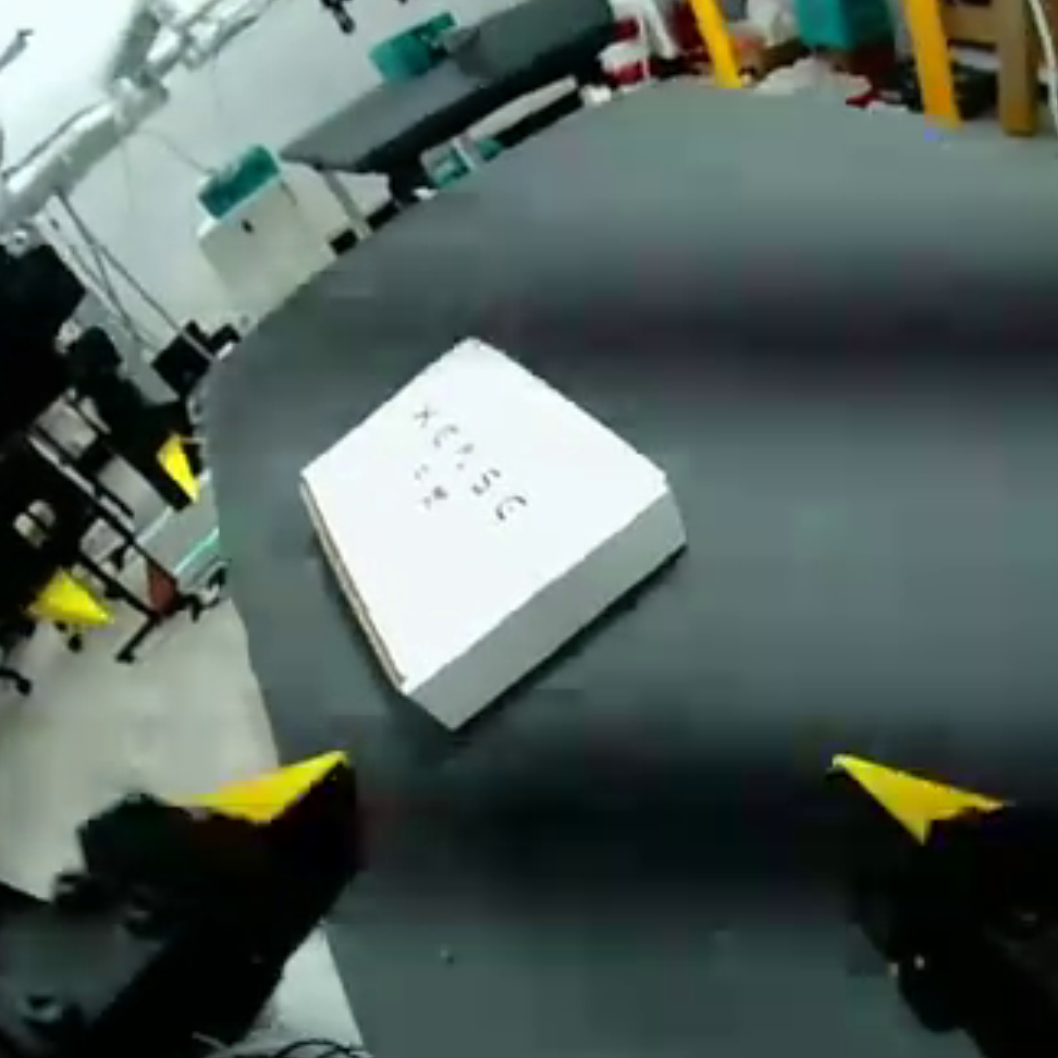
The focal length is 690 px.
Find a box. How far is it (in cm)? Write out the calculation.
Position in the image: (484, 527)
Endpoints: (357, 621), (599, 422)
Apparent size = √((599 - 357)² + (621 - 422)²) = 313 px
Real size ≈ 15.2 cm
Distance from the camera = focal length · real size / apparent size = 690 · 15.2 / 313 = 33.5 cm
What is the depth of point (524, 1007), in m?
0.208
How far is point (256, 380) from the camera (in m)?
0.656
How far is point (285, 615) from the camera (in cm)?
39.8
